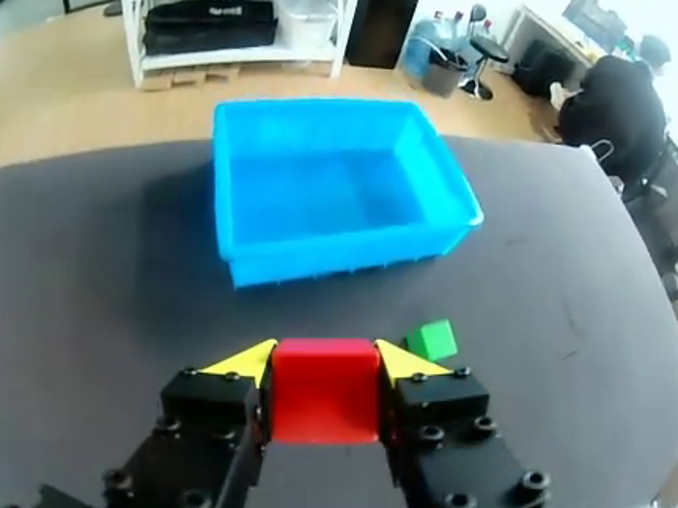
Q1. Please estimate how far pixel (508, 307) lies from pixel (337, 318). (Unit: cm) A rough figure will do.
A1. 19 cm.

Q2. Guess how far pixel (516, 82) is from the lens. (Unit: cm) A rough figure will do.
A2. 224 cm.

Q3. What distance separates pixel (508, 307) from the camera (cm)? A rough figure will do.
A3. 33 cm.

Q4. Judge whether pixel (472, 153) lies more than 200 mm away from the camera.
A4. Yes.

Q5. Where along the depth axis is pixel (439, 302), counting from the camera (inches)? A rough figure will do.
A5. 12 in.

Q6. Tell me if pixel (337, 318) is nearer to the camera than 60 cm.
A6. Yes.

